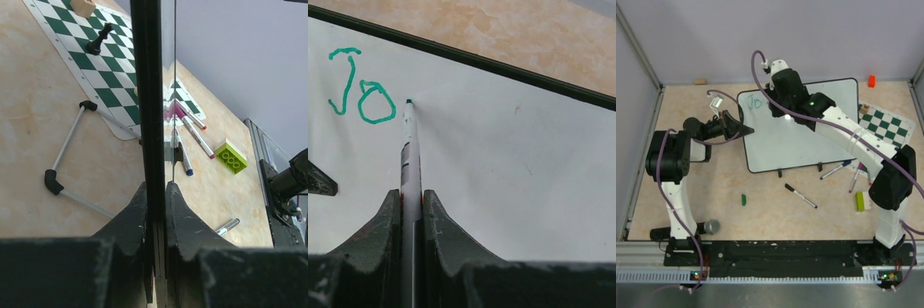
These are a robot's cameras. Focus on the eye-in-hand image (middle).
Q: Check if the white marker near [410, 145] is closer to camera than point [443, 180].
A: yep
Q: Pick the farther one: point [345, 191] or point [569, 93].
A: It's point [345, 191].
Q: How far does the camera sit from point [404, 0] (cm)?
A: The camera is 42.0 cm from point [404, 0].
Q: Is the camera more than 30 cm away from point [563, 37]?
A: yep
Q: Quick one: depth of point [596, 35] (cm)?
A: It's 43.8 cm away.
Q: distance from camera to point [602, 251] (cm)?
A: I'd say 22.9 cm.
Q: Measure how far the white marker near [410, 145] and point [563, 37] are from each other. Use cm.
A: ~35.6 cm
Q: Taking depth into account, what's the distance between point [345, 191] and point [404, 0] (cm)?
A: Just about 30.4 cm.
